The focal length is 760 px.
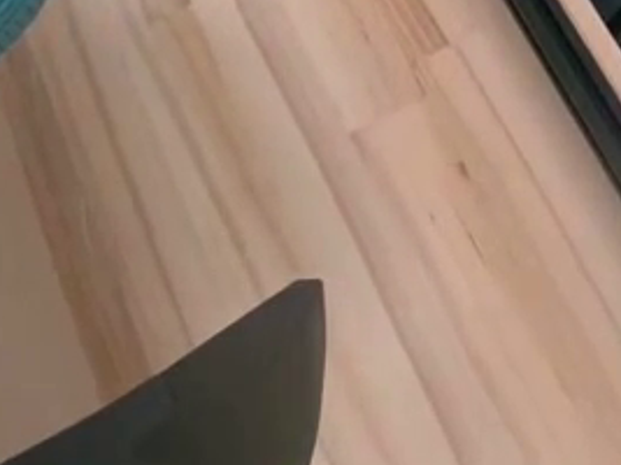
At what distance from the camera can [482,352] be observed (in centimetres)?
36.5

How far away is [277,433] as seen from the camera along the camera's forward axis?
8.3 centimetres

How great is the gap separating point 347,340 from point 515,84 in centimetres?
15.9

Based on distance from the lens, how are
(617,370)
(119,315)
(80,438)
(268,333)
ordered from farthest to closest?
(119,315) > (617,370) > (268,333) > (80,438)

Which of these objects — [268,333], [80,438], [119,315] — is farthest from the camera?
[119,315]

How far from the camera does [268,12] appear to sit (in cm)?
42.1

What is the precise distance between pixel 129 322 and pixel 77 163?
0.091 meters

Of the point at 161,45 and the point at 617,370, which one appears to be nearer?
the point at 617,370

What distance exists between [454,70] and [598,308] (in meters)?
0.144

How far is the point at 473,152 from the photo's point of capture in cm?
38.5

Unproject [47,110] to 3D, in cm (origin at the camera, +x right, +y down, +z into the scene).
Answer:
(-14.0, -6.7, 43.3)

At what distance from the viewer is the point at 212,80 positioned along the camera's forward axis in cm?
41.9

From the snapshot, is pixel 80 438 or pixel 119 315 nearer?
pixel 80 438

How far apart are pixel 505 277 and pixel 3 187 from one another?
0.879ft

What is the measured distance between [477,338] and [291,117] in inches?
5.92

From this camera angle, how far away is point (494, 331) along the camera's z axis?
0.366m

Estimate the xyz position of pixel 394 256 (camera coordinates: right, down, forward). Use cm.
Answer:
(4.3, 1.2, 38.2)

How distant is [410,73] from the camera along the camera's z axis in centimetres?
40.0

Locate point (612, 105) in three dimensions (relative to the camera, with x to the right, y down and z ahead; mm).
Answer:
(155, -65, 369)

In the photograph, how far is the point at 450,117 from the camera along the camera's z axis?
15.40 inches

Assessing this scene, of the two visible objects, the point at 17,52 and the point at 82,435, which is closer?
the point at 82,435

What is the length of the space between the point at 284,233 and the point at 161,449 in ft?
1.084

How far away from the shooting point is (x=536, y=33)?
0.385m
